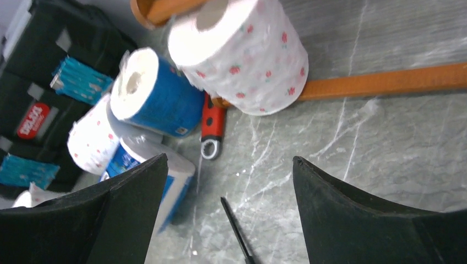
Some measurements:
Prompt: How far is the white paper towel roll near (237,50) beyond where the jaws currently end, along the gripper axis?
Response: roughly 94 mm

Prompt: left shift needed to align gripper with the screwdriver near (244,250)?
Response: no

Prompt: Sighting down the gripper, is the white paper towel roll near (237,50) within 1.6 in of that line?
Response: yes

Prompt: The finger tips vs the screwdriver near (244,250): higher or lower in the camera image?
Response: higher

